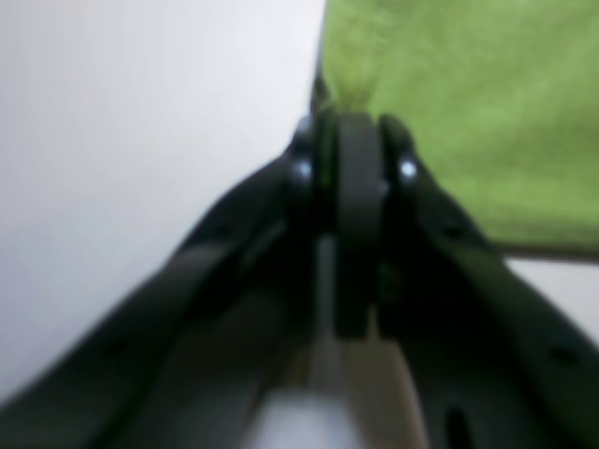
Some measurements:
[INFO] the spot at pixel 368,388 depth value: 5 in
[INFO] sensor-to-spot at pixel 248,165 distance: 5 in
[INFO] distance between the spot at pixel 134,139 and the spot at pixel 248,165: 1 in
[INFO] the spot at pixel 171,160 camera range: 5 in
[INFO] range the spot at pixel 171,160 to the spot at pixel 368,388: 3 in
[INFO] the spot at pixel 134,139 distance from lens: 5 in
